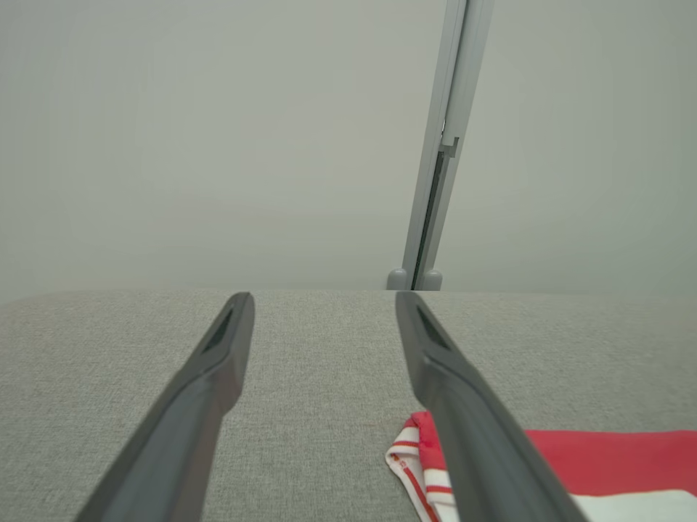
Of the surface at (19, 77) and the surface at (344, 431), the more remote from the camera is the surface at (19, 77).
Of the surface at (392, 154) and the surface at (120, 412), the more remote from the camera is the surface at (392, 154).
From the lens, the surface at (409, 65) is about 59.6cm away.
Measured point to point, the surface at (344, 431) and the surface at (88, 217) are 68.0cm apart.
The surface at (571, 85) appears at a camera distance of 63.0cm.
